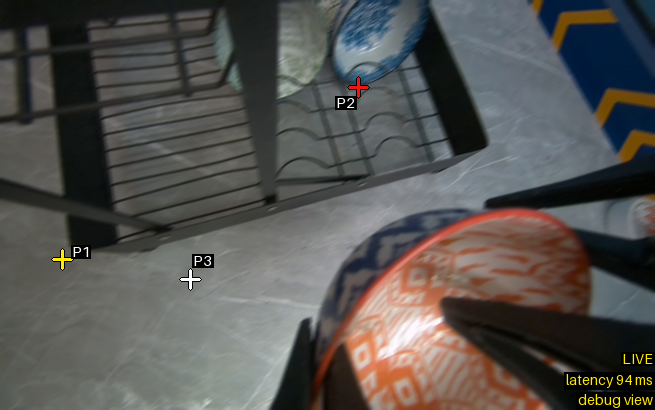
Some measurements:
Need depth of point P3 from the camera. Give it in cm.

24.7 cm

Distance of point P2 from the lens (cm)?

32.9 cm

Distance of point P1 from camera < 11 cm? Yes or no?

No

